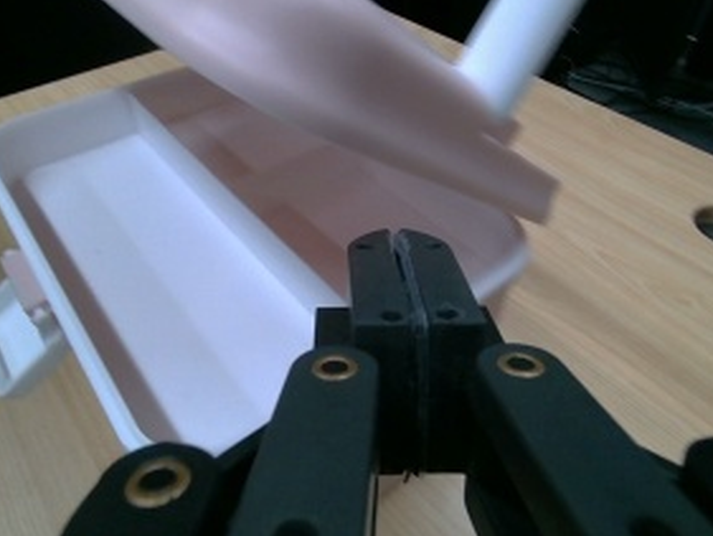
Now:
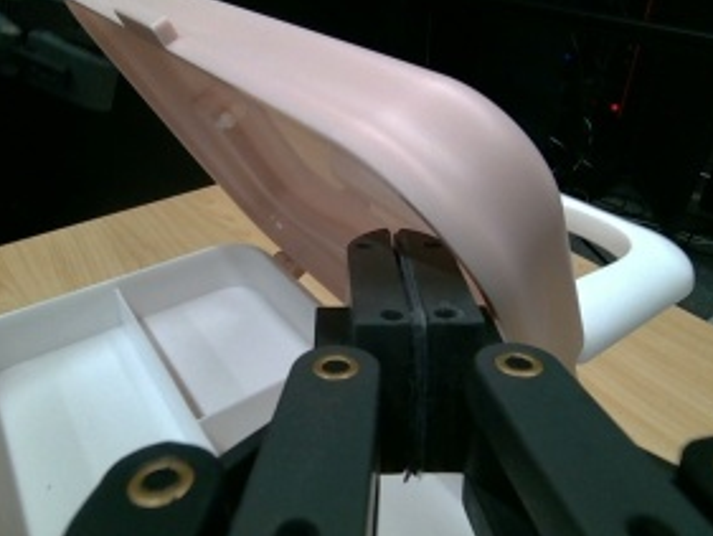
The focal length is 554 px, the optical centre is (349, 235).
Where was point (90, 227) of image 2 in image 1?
[79, 81]
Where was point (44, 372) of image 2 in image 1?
[72, 171]
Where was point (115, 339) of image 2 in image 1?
[134, 145]
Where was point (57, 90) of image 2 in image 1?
moved
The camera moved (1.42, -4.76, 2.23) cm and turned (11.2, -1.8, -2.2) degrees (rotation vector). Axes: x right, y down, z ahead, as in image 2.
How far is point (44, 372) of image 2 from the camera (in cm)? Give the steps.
In image 1: (72, 171)
Lens distortion: small
Without the rotation = (72, 171) rotated by (-11.2, 1.8, 2.2) degrees = (95, 270)
Shift in y = 270 - 372 = -102 px
Pixels from centre = 270 - 235 = 35 px
Depth = (focal length × move down - pixels from centre × move ahead) / shift = (554 × (-4.76) - 35 × 2.23) / (-102) = (-2637.04 - 78.05) / (-102) = -2715.09 / (-102) = 26.6 cm
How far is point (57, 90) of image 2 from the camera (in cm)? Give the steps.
In image 1: it moved, so can't triangulate
Estimated depth ≈ 25.8 cm
